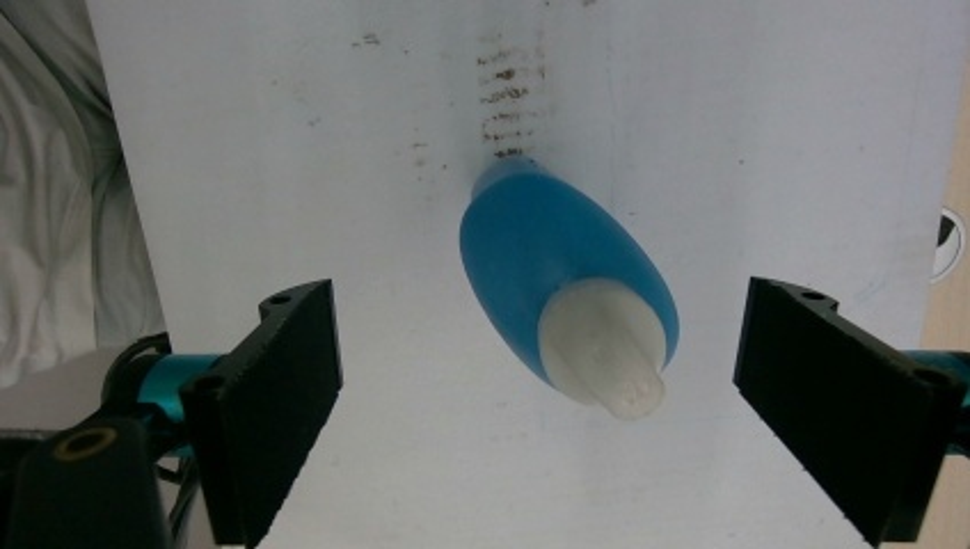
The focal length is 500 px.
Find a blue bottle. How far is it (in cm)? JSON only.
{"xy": [563, 277], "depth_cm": 14.0}
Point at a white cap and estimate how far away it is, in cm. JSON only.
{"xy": [600, 328], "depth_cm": 12.4}
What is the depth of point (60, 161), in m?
0.40
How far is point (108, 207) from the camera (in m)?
0.44
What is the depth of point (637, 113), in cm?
29.5
